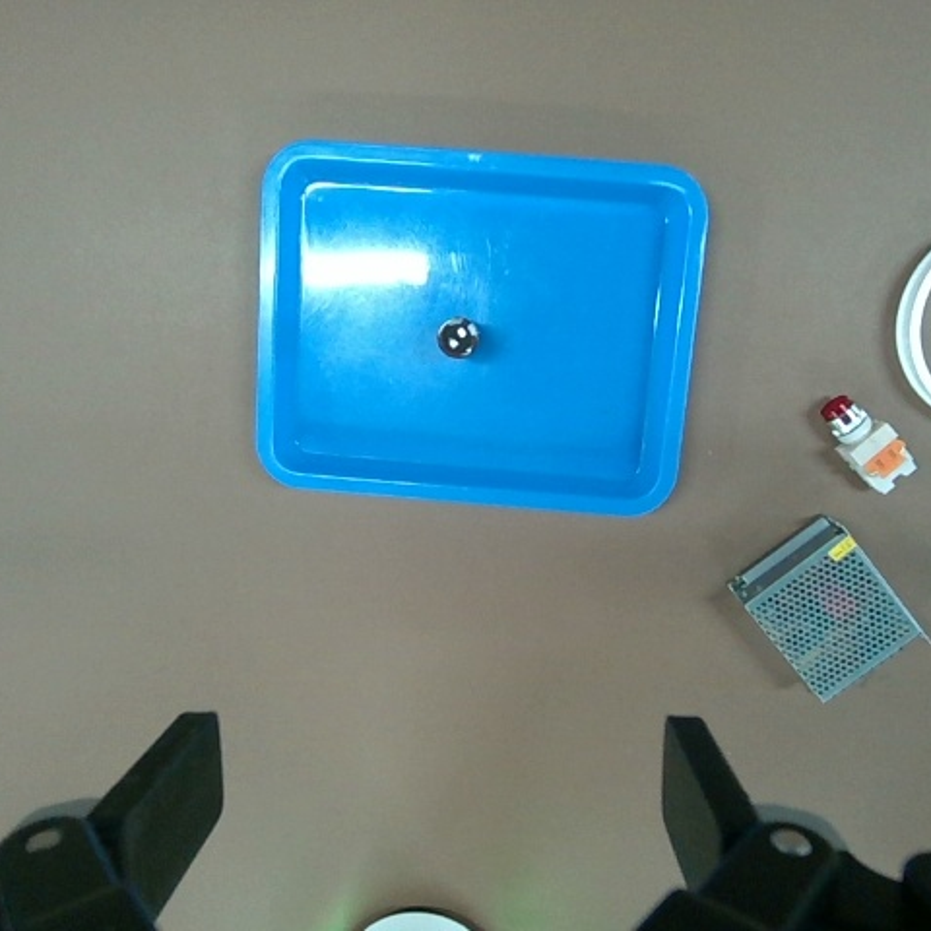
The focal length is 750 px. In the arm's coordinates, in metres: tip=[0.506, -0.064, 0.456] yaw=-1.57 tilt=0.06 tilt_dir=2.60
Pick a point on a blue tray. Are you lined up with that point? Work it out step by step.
Blue tray: pixel (483, 485)
Spot straight below the gripper: (495, 469)
Error right in the image ≈ -0.009 m
Error up in the image ≈ -0.010 m
Image right, in the arm's axes = (cos(yaw), sin(yaw)) = (cos(-1.57), sin(-1.57)) = (0.001, -1.000)
Image up, in the arm's axes = (-sin(yaw), cos(yaw)) = (1.000, 0.001)
Move = error right · image right + error up · image up = -0.009 · (0.001, -1.000) + (-0.010) · (1.000, 0.001) = (-0.010, 0.009) m
Target = tip + move = (0.506, -0.064) + (-0.010, 0.009) = (0.496, -0.055) m
Length of the move = √((-0.010)² + 0.009²) = 0.013 m
Lined up (within 0.02 m)? 0.013 < 0.02, so yes
